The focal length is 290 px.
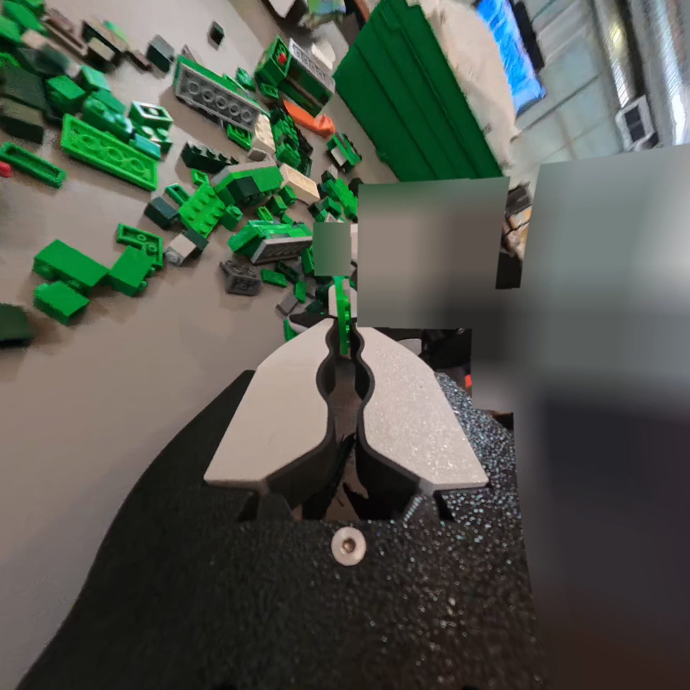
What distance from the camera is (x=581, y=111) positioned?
4593mm

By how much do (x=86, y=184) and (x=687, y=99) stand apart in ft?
19.77

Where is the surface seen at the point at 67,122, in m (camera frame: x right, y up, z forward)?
(-0.108, 0.087, 0.113)

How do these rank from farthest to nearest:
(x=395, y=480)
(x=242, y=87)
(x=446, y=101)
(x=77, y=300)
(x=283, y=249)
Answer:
(x=446, y=101) → (x=242, y=87) → (x=283, y=249) → (x=77, y=300) → (x=395, y=480)

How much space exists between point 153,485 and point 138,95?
0.20 metres

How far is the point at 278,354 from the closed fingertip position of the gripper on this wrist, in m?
0.05

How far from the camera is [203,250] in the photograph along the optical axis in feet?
0.48

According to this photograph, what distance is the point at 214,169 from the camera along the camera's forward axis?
6.69 inches

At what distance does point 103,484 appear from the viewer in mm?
88

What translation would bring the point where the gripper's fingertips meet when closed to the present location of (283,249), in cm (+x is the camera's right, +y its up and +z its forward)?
(-3.7, 4.8, 2.9)

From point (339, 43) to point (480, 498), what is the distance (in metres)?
0.75

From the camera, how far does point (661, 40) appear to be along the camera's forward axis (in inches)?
127.47

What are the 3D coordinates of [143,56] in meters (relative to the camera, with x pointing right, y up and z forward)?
(-0.112, 0.160, 0.161)

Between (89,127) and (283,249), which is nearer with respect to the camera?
(89,127)

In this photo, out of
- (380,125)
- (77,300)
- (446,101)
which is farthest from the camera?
(380,125)

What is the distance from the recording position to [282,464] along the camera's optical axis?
0.07 metres

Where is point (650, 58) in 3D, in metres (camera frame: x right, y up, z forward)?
(3.665, 3.441, 3.476)

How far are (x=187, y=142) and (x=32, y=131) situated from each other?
0.06 metres

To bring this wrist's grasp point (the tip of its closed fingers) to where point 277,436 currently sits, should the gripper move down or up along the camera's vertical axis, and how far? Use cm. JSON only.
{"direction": "down", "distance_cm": 3.2}

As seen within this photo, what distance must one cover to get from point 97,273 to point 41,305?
0.02 meters

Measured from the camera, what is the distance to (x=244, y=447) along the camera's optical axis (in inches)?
2.78

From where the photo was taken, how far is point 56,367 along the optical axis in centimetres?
9.0

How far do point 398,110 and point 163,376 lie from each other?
479 millimetres

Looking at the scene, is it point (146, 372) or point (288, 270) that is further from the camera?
point (288, 270)

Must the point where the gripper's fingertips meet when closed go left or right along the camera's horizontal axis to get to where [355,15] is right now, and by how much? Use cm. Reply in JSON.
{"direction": "right", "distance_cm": 4.9}

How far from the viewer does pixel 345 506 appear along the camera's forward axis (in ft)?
0.50
